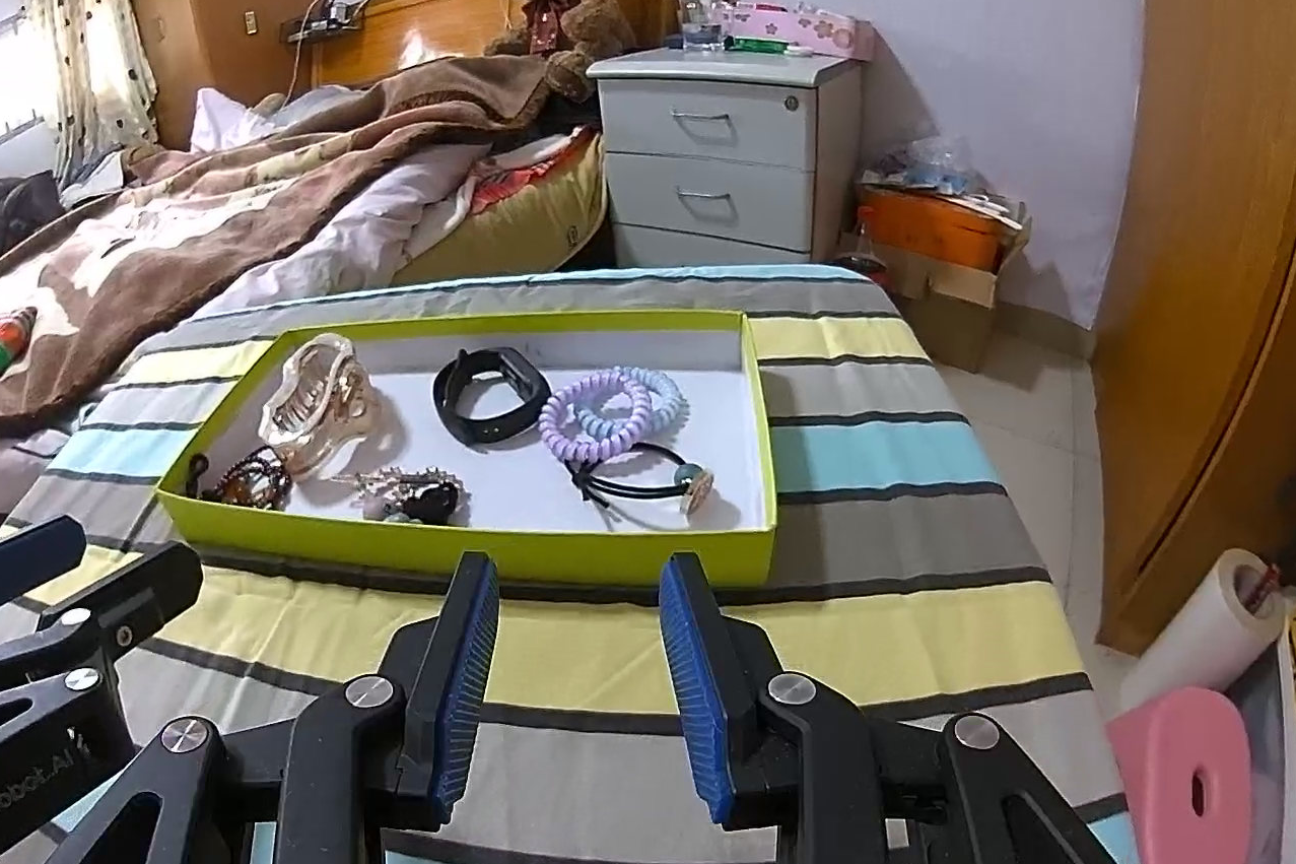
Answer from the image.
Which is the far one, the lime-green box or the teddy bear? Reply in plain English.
Between the lime-green box and the teddy bear, the more distant from the lens is the teddy bear.
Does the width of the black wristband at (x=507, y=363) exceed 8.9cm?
No.
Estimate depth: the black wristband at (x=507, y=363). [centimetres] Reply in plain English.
From the viewpoint of this photo, the black wristband at (x=507, y=363) is 32.3cm away.
